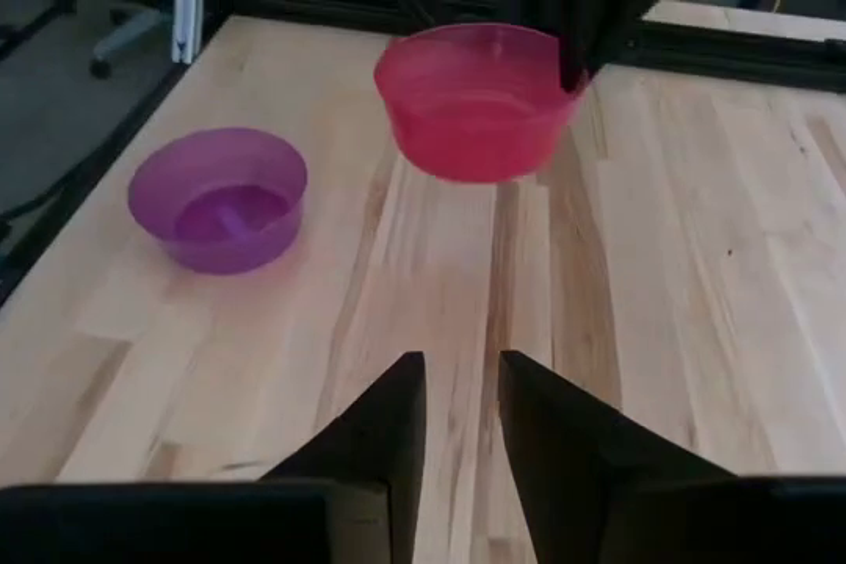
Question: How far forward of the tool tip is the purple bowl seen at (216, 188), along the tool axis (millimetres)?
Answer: 312mm.

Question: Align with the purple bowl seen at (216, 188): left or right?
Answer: Left.

